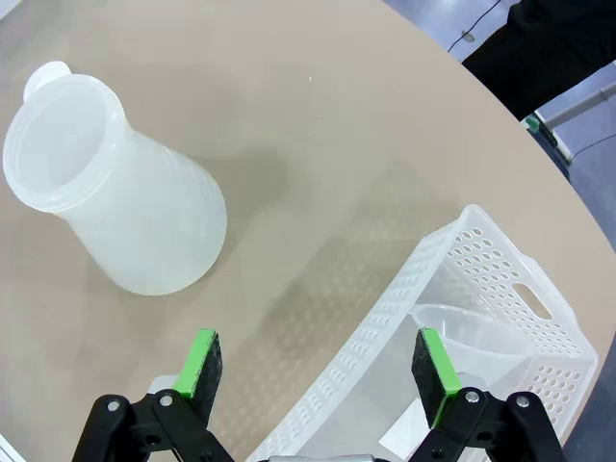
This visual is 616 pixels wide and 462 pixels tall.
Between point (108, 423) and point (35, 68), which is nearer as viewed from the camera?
point (108, 423)

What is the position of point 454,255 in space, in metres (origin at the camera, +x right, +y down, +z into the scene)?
(0.120, 0.016, 0.272)

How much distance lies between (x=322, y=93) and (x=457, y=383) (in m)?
0.259

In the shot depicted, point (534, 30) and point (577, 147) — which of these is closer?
point (534, 30)

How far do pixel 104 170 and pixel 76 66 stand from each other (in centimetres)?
26.3

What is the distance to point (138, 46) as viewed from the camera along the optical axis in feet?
0.859

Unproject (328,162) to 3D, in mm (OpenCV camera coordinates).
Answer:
(15, -60, 280)

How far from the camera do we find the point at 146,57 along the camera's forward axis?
0.262m

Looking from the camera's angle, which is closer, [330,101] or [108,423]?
[108,423]

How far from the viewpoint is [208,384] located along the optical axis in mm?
112

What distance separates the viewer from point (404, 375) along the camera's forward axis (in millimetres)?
268

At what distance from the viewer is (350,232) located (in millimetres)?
275

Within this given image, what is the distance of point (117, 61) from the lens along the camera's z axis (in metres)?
0.256

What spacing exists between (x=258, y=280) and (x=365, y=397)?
12.8 centimetres

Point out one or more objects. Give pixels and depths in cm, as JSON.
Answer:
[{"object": "flask", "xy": [124, 203], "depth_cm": 11.7}]

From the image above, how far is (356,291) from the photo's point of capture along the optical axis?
0.886 ft

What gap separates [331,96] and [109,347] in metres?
0.279

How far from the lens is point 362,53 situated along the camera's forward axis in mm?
302
